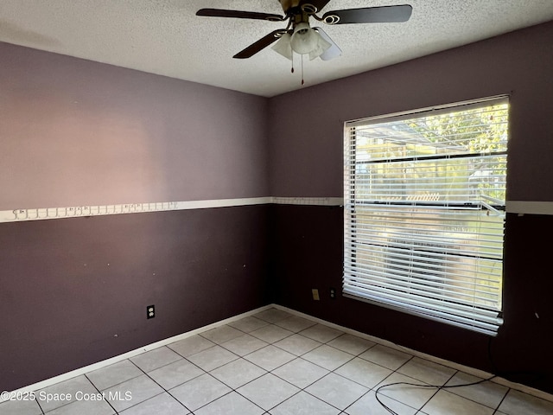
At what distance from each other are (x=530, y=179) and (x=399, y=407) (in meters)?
1.70

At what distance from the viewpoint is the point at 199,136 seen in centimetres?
333

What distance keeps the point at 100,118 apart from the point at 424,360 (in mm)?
3218

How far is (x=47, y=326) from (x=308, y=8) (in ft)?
8.82

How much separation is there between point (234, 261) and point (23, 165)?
2.01 metres

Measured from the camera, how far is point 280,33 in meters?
1.69

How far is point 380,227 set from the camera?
120 inches

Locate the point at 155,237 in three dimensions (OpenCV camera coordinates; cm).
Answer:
(-106, 26, 304)

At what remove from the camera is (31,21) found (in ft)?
6.59

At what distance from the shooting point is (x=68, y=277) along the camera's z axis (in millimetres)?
2586

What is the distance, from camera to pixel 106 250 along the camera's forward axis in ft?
9.07

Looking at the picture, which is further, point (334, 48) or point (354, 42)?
point (354, 42)

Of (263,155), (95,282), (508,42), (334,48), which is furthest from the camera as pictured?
(263,155)

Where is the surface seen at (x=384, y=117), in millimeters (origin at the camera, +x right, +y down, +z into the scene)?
(929, -773, 2963)

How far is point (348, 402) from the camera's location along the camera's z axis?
2.27 m

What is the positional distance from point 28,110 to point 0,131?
0.75 ft

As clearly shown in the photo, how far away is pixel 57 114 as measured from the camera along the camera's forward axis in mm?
2512

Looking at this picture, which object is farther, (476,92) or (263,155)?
(263,155)

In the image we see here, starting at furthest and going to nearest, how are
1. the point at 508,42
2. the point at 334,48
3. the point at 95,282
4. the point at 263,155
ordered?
1. the point at 263,155
2. the point at 95,282
3. the point at 508,42
4. the point at 334,48

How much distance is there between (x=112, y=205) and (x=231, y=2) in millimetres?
1792

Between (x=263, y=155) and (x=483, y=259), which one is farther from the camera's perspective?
(x=263, y=155)

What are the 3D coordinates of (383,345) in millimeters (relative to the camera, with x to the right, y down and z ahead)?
(943, 1218, 3057)

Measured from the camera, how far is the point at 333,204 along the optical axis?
3.36 m
